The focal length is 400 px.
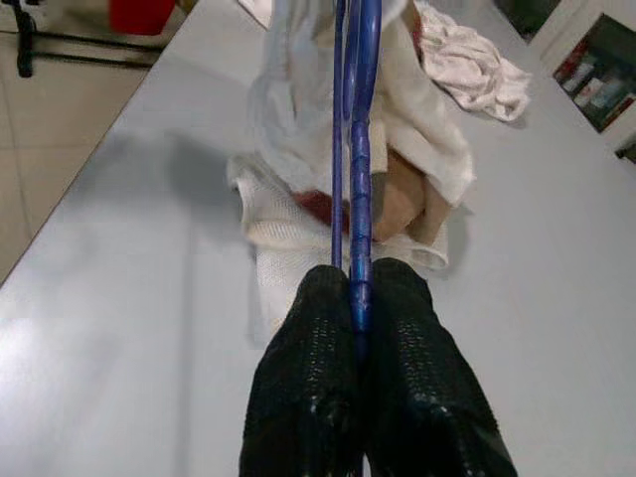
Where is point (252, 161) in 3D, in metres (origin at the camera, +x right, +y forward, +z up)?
(-0.053, 0.326, 0.059)

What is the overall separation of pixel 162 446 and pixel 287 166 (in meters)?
0.166

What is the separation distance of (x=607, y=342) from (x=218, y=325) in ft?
1.098

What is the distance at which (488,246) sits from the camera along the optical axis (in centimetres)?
37.9

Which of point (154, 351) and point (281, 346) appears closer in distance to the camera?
point (281, 346)

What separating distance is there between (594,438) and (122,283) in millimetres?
329

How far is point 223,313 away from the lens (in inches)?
9.51

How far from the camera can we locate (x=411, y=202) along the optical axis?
28.0cm

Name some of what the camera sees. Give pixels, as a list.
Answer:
- blue wire [358,149]

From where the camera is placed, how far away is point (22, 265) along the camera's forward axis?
0.227 meters

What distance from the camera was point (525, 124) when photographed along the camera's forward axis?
2.060 ft

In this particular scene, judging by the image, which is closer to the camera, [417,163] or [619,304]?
[417,163]

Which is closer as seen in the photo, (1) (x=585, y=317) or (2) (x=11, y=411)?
(2) (x=11, y=411)

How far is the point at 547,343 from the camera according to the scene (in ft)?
1.051

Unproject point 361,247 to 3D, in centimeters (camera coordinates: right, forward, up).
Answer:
(1.0, 8.9, -0.3)

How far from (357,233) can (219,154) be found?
27.1cm

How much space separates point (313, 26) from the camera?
19.6cm

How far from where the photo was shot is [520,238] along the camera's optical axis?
1.336ft
